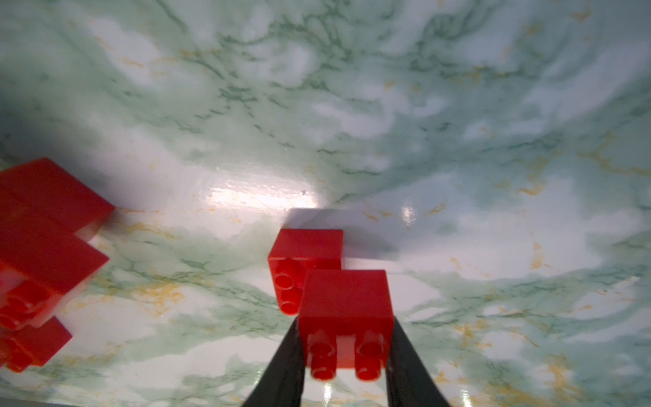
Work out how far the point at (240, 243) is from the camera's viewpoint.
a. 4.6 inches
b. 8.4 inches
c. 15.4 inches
a.
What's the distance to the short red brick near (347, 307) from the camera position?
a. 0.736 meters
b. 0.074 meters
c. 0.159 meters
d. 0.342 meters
b.
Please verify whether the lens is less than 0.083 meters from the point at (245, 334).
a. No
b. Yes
a.
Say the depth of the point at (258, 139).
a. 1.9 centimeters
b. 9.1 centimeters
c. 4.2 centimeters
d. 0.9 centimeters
b.
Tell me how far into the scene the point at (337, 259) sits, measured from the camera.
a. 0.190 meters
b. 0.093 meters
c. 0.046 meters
b.
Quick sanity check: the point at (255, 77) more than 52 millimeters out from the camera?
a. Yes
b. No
a.
